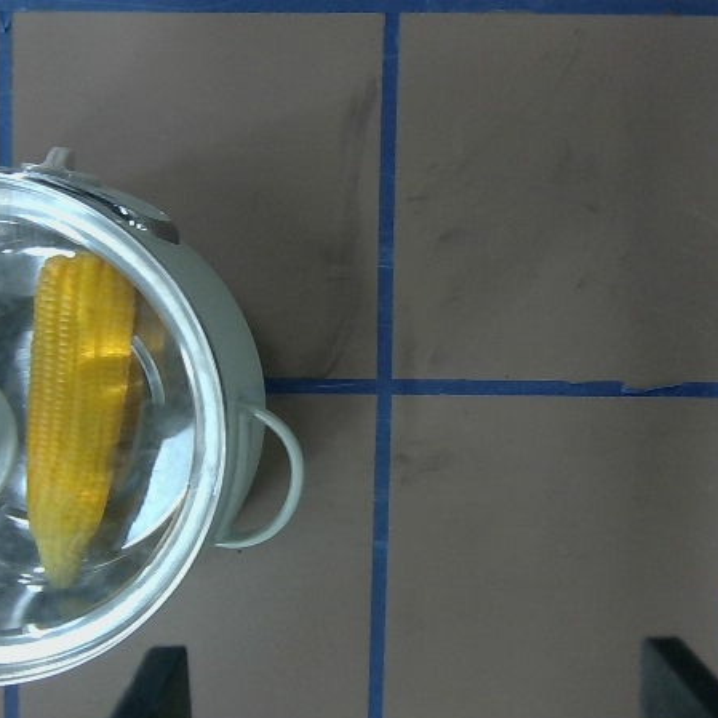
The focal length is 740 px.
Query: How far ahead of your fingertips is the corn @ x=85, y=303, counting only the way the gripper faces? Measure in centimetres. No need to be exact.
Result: Roughly 21 centimetres.
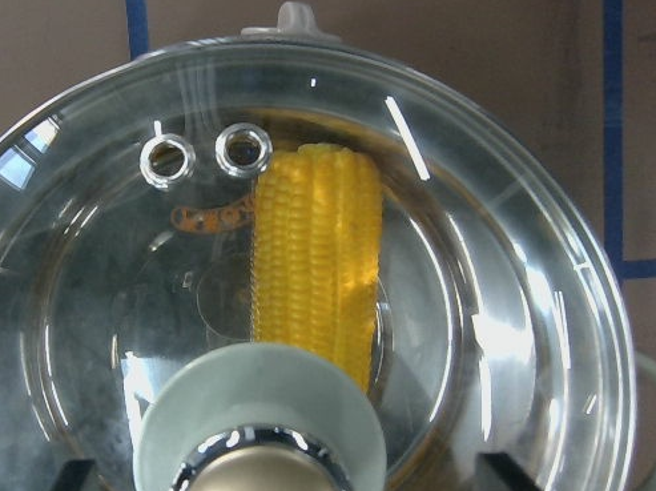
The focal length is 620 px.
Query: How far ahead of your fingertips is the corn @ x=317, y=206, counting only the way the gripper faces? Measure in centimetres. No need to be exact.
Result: Roughly 7 centimetres.
